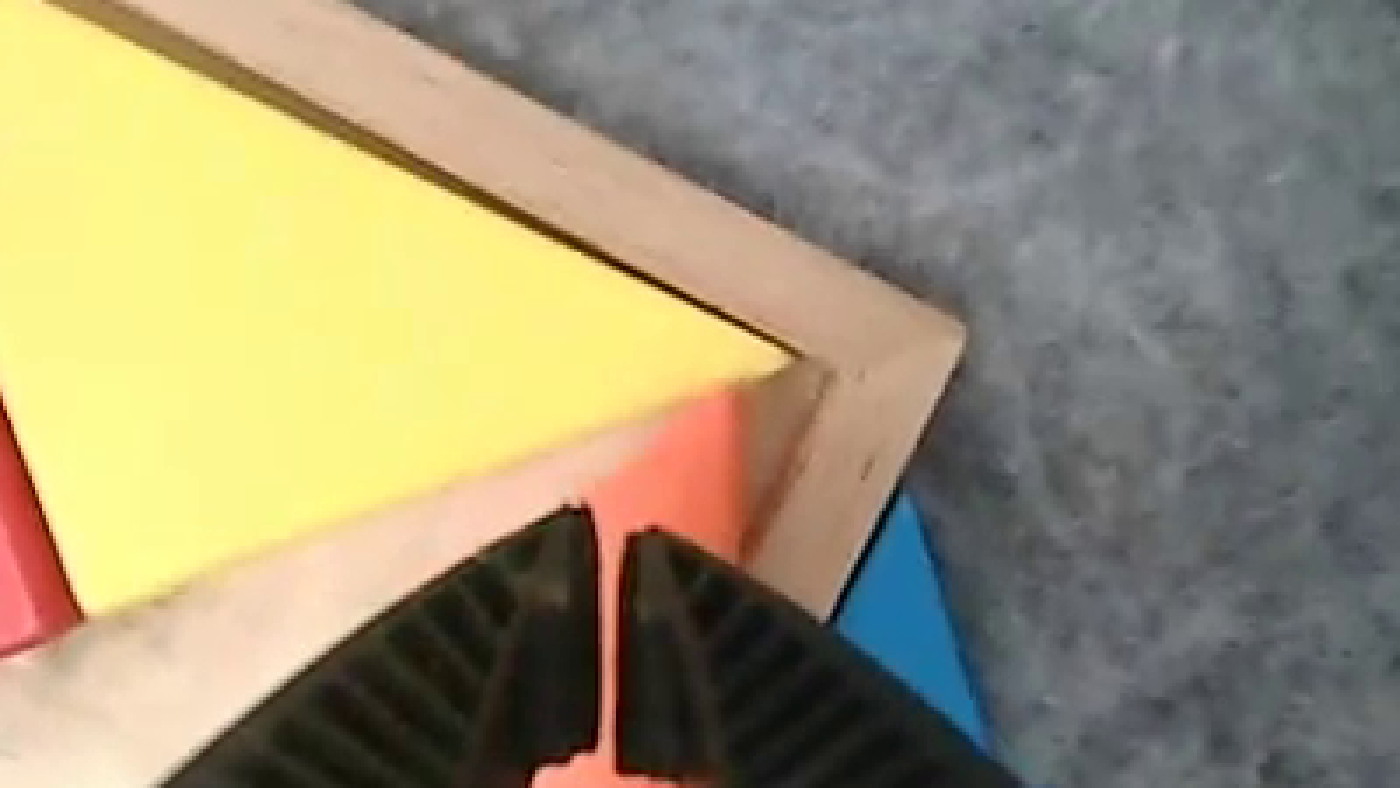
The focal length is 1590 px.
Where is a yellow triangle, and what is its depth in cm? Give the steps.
Location: (253, 334)
Endpoints: (87, 608), (313, 126)
Size in the image = sqrt((313 - 87)**2 + (608 - 126)**2) = 532 px
True size ~ 4.9 cm
Distance from the camera = focal length * true size / size in the image = 1590 * 4.9 / 532 = 14.6 cm
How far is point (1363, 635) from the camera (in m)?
0.164
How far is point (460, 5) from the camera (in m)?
0.158
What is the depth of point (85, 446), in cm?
14.7
